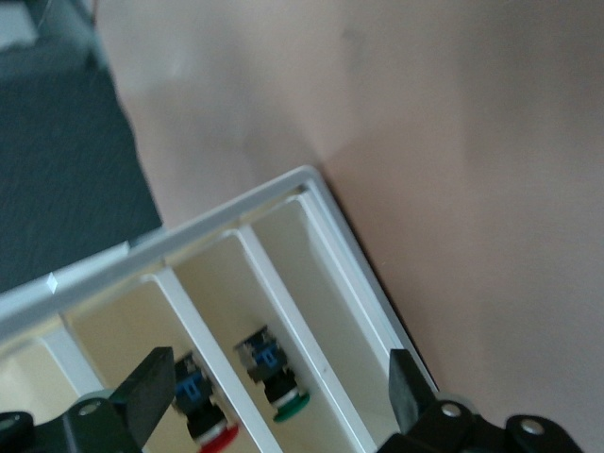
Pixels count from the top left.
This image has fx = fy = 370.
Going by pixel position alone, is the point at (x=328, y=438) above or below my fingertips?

below

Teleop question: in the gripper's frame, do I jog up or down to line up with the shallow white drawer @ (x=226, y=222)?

up

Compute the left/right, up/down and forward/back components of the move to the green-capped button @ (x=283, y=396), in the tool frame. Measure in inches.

left: 0.3in / down: 3.9in / forward: 5.9in

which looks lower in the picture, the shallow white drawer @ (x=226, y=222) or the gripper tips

the gripper tips

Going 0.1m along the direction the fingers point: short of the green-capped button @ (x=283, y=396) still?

yes

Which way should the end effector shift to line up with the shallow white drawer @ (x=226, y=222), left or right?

left

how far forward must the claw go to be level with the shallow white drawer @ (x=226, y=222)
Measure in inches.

4.1in

